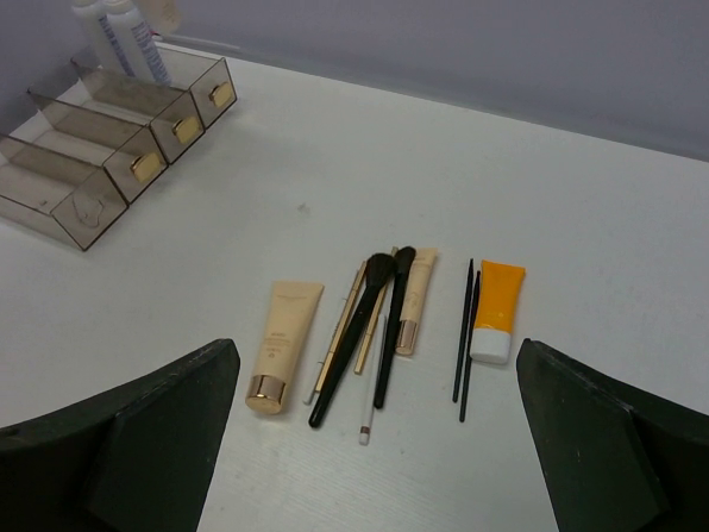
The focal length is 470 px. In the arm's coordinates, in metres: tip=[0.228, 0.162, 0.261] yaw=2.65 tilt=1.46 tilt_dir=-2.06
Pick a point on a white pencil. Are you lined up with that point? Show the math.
White pencil: at (382, 318)
Spot straight below the gripper: (391, 502)
Offset right in the image ≈ -0.007 m
Offset up in the image ≈ 0.166 m
Image right, in the arm's axes = (cos(yaw), sin(yaw)) = (cos(2.65), sin(2.65)) = (-0.882, 0.472)
Image up, in the arm's axes = (-sin(yaw), cos(yaw)) = (-0.472, -0.882)
Move = offset right × image right + offset up × image up = -0.007 × (-0.882, 0.472) + 0.166 × (-0.472, -0.882) = (-0.072, -0.150) m
Goal = tip + move = (0.228, 0.162) + (-0.072, -0.150) = (0.156, 0.012) m
Distance to move = √((-0.072)² + (-0.150)²) = 0.166 m
Lined up (within 0.02 m)? 0.166 ≥ 0.02, so no
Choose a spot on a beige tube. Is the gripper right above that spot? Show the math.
Beige tube: at (295, 298)
Spot straight below the gripper: (391, 502)
Offset right in the image ≈ -0.094 m
Offset up in the image ≈ 0.189 m
Image right, in the arm's axes = (cos(yaw), sin(yaw)) = (cos(2.65), sin(2.65)) = (-0.882, 0.472)
Image up, in the arm's axes = (-sin(yaw), cos(yaw)) = (-0.472, -0.882)
Move = offset right × image right + offset up × image up = -0.094 × (-0.882, 0.472) + 0.189 × (-0.472, -0.882) = (-0.006, -0.211) m
Goal = tip + move = (0.228, 0.162) + (-0.006, -0.211) = (0.222, -0.049) m
Distance to move = √((-0.006)² + (-0.211)²) = 0.211 m
Lined up (within 0.02 m)? 0.211 ≥ 0.02, so no
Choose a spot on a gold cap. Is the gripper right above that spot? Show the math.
Gold cap: at (265, 389)
Spot straight below the gripper: (391, 502)
Offset right in the image ≈ -0.104 m
Offset up in the image ≈ 0.083 m
Image right, in the arm's axes = (cos(yaw), sin(yaw)) = (cos(2.65), sin(2.65)) = (-0.882, 0.472)
Image up, in the arm's axes = (-sin(yaw), cos(yaw)) = (-0.472, -0.882)
Move = offset right × image right + offset up × image up = -0.104 × (-0.882, 0.472) + 0.083 × (-0.472, -0.882) = (0.053, -0.122) m
Goal = tip + move = (0.228, 0.162) + (0.053, -0.122) = (0.281, 0.040) m
Distance to move = √(0.053² + (-0.122)²) = 0.133 m
Lined up (within 0.02 m)? 0.133 ≥ 0.02, so no
